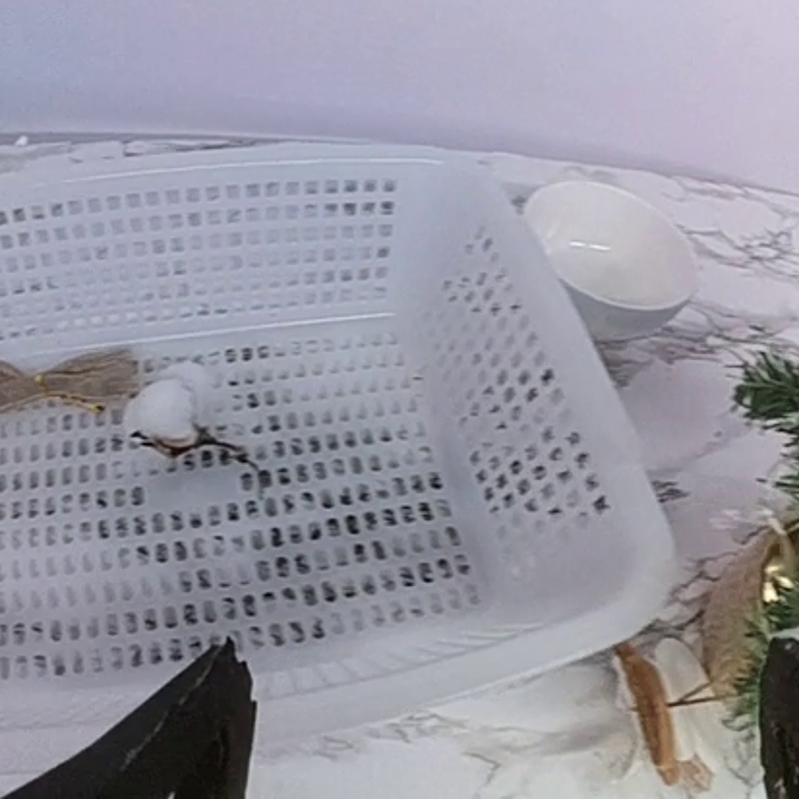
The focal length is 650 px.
Input: the depth at the basket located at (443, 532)? Answer in cm. Reply in plain English.
Output: It's 31.9 cm away.
Input: To center the gripper on the basket, go left or right? Reply in plain English.
Output: For the basket, it's left.
